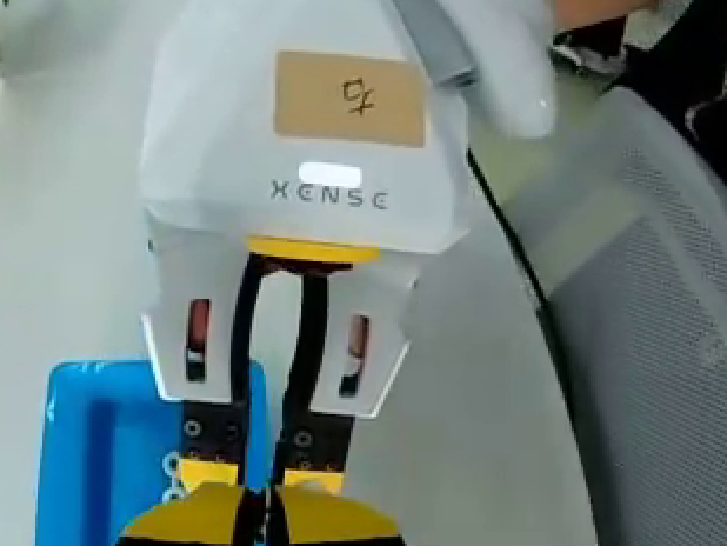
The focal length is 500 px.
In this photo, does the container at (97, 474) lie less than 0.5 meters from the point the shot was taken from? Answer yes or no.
yes
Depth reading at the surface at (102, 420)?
Close to 0.267 meters.
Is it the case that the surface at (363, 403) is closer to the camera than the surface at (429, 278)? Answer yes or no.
yes
